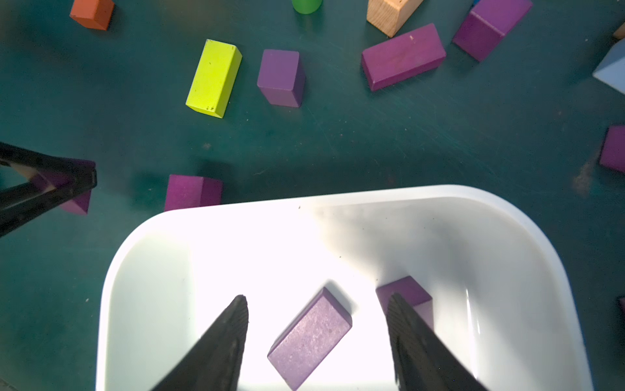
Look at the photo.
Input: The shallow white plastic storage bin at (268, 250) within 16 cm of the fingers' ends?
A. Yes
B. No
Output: A. Yes
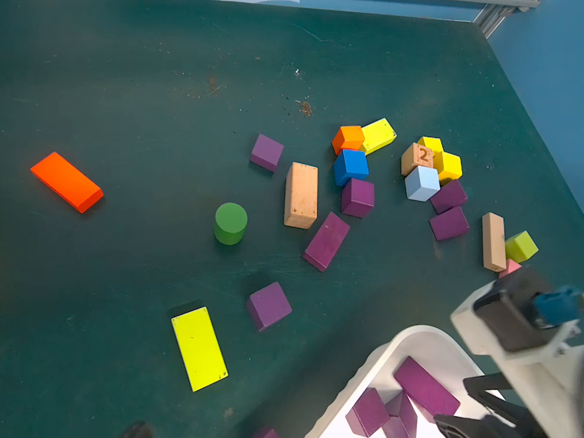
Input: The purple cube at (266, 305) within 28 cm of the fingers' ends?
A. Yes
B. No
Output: A. Yes
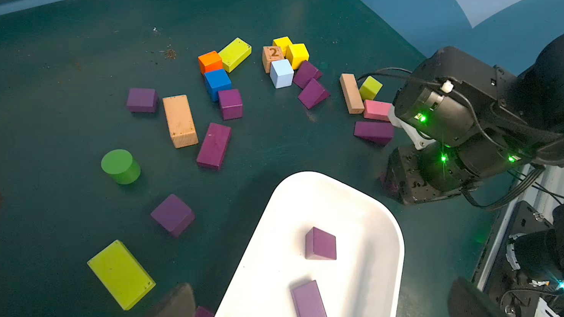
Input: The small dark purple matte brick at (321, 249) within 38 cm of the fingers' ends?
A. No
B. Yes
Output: B. Yes
